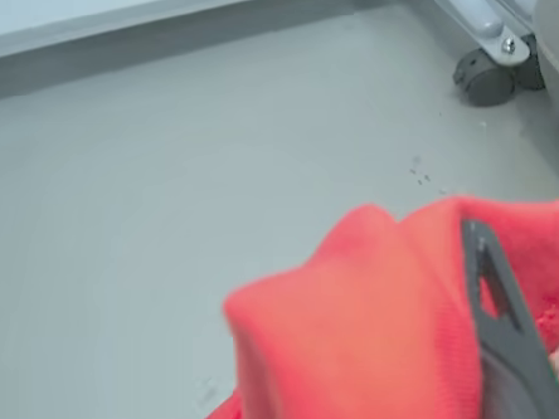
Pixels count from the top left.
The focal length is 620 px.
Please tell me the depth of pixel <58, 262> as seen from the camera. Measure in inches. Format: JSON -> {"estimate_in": 21.8}
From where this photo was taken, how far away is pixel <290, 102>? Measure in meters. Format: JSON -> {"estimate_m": 0.645}
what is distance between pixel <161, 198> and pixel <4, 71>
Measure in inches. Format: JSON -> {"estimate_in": 9.8}
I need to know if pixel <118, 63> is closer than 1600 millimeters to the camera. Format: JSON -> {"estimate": true}
